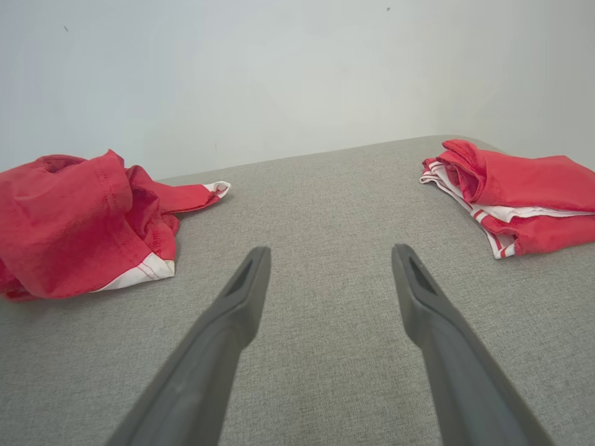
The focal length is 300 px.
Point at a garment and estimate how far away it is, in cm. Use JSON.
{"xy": [57, 223], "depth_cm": 20.9}
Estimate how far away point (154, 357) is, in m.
0.201
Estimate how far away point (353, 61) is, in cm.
58.8
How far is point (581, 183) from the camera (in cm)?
28.7
